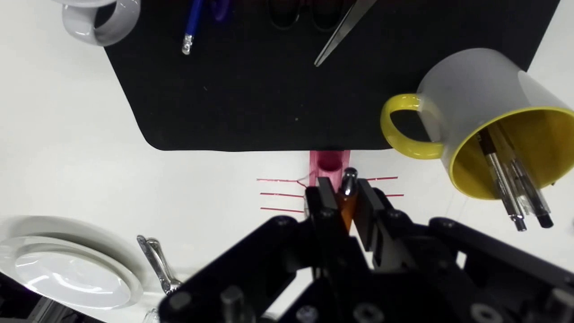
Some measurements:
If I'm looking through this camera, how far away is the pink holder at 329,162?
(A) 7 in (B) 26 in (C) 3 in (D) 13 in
(D) 13 in

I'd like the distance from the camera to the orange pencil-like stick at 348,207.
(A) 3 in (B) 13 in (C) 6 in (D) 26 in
(C) 6 in

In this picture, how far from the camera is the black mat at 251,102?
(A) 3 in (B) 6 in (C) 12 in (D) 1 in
(C) 12 in

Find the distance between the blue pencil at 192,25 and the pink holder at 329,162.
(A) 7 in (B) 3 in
(A) 7 in

